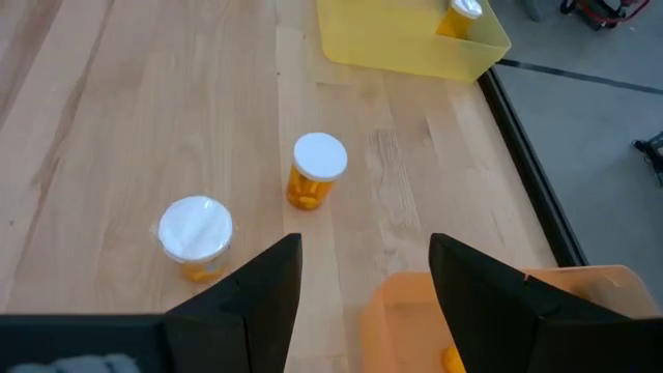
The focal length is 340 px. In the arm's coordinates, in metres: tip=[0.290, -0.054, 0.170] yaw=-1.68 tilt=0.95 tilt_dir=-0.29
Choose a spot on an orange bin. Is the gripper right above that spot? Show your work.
Orange bin: pixel (406, 335)
Going straight down, the gripper lands at: (288, 336)
Gap right in the picture ≈ 0.100 m
Gap up in the picture ≈ 0.006 m
Picture right, in the arm's axes = (cos(yaw), sin(yaw)) = (cos(-1.68), sin(-1.68)) = (-0.109, -0.994)
Picture up, in the arm's axes = (-sin(yaw), cos(yaw)) = (0.994, -0.109)
Move = gap right · picture right + gap up · picture up = 0.100 · (-0.109, -0.994) + 0.006 · (0.994, -0.109) = (-0.005, -0.100) m
New position = tip + move = (0.290, -0.054) + (-0.005, -0.100) = (0.285, -0.154) m
Distance to move = √((-0.005)² + (-0.100)²) = 0.100 m
Lined up (within 0.02 m)? 0.100 ≥ 0.02, so no
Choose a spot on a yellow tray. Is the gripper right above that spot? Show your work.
Yellow tray: pixel (378, 31)
Going straight down, the gripper lands at: (288, 336)
Gap right in the picture ≈ 0.074 m
Gap up in the picture ≈ 0.331 m
Picture right, in the arm's axes = (cos(yaw), sin(yaw)) = (cos(-1.68), sin(-1.68)) = (-0.109, -0.994)
Picture up, in the arm's axes = (-sin(yaw), cos(yaw)) = (0.994, -0.109)
Move = gap right · picture right + gap up · picture up = 0.074 · (-0.109, -0.994) + 0.331 · (0.994, -0.109) = (0.321, -0.110) m
New position = tip + move = (0.290, -0.054) + (0.321, -0.110) = (0.611, -0.164) m
Distance to move = √(0.321² + (-0.110)²) = 0.339 m
Lined up (within 0.02 m)? 0.339 ≥ 0.02, so no
